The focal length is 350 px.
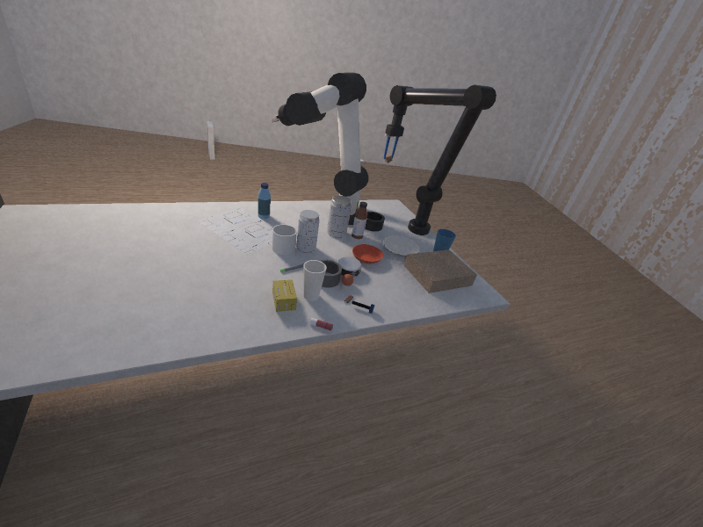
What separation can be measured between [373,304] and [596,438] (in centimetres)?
131.9

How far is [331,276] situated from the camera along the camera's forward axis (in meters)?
1.128

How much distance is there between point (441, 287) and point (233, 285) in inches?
27.26

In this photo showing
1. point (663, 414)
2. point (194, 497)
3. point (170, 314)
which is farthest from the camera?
point (663, 414)

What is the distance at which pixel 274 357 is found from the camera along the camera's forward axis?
1661 mm

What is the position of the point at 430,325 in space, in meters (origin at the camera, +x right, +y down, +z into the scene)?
(0.452, 0.356, 2.026)

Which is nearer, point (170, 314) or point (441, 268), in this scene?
point (170, 314)

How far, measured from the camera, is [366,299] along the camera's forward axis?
113.6cm

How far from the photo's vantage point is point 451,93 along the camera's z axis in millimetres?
1287

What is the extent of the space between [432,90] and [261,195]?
782 millimetres

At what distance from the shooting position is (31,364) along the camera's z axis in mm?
762

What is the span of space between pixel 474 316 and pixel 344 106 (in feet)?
4.799

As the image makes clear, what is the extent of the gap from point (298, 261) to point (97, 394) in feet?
3.156

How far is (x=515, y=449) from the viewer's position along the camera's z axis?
146.8 cm

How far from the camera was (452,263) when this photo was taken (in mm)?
1303

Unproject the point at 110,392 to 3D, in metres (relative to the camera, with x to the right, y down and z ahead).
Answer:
(-0.952, 0.508, 1.390)

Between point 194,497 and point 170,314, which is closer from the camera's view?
point 170,314

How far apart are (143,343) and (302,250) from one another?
59.6cm

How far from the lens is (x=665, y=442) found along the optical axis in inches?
63.74

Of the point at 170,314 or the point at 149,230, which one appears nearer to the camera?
the point at 170,314

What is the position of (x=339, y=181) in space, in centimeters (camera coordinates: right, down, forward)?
(-4.9, -33.9, 145.5)

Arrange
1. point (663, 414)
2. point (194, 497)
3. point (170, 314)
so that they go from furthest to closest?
point (663, 414)
point (194, 497)
point (170, 314)

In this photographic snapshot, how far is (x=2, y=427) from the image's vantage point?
112.0cm
